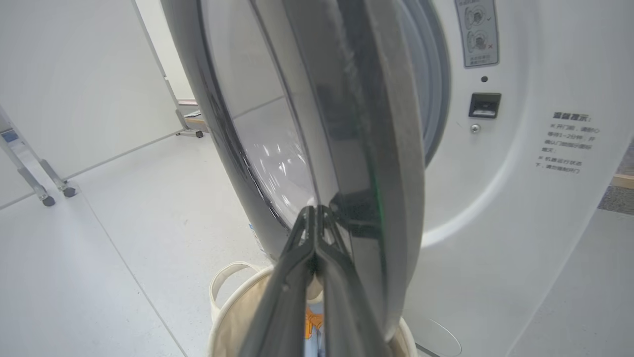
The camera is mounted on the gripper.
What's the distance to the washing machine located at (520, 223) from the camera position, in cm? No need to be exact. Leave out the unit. 22
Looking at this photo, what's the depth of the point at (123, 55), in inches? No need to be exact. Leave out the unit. 64
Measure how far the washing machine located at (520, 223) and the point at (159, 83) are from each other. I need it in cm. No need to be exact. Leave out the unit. 229
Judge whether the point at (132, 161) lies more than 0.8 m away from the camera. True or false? true
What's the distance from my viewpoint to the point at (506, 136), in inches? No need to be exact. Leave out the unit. 8
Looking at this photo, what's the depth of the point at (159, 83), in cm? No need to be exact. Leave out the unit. 186
